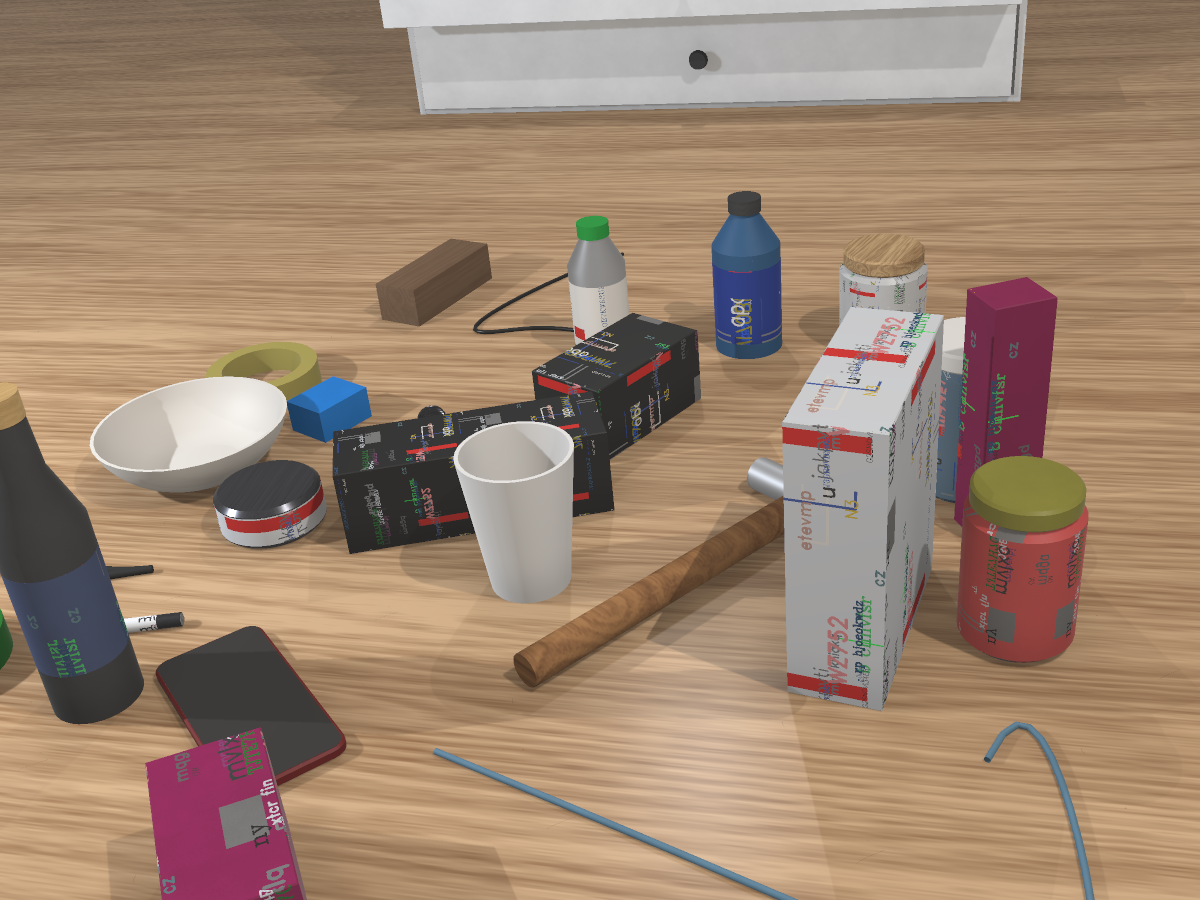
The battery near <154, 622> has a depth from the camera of 950 millimetres.
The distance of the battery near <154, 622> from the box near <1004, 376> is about 621 millimetres.
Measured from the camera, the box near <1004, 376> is 890 millimetres away.
